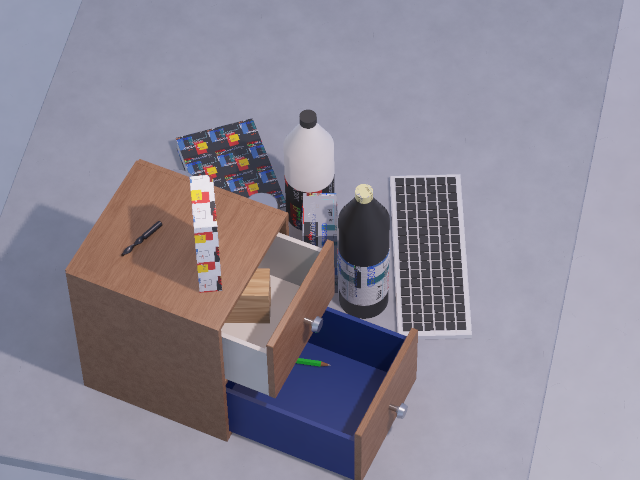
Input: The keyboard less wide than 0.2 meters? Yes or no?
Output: yes
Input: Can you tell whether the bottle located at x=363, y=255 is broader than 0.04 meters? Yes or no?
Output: yes
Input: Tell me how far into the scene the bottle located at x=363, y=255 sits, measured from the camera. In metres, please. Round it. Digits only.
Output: 4.1
